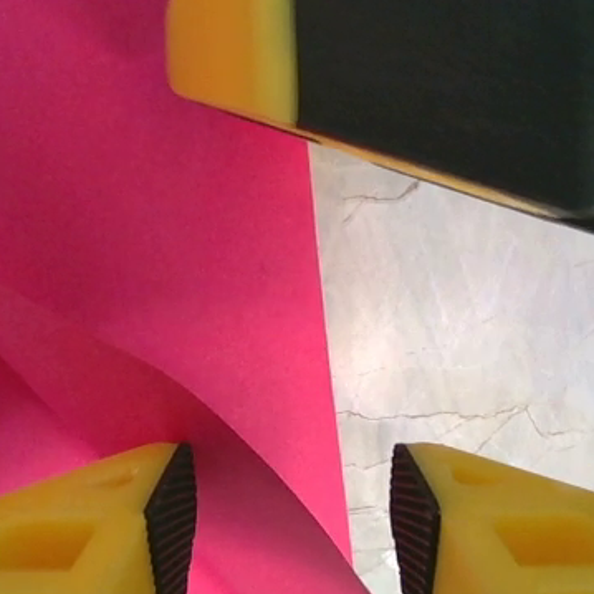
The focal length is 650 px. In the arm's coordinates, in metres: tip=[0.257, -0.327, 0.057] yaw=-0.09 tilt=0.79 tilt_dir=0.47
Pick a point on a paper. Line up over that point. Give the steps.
Paper: at (17, 129)
Going straight down, the gripper lands at: (187, 423)
Gap right in the picture ≈ -0.025 m
Gap up in the picture ≈ 0.051 m
Picture right, in the arm's axes = (cos(yaw), sin(yaw)) = (cos(-0.09), sin(-0.09)) = (0.996, -0.090)
Picture up, in the arm's axes = (-sin(yaw), cos(yaw)) = (0.090, 0.996)
Move = gap right × picture right + gap up × picture up = -0.025 × (0.996, -0.090) + 0.051 × (0.090, 0.996) = (-0.020, 0.053) m
New position = tip + move = (0.257, -0.327) + (-0.020, 0.053) = (0.237, -0.274) m
Distance to move = √((-0.020)² + 0.053²) = 0.057 m
Lined up before the move (within 0.02 m)? 0.057 ≥ 0.02, so no
